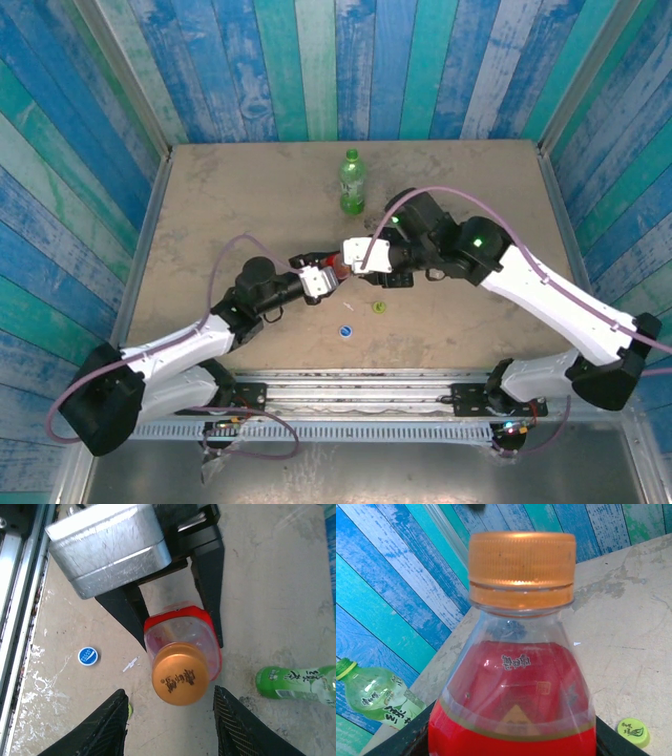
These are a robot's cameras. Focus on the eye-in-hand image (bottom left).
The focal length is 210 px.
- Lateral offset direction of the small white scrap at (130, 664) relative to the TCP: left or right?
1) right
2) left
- 2
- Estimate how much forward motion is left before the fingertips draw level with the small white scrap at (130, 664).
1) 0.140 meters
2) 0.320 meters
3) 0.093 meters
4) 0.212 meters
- 4
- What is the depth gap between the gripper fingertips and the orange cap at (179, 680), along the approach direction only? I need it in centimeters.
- 0.8 centimeters
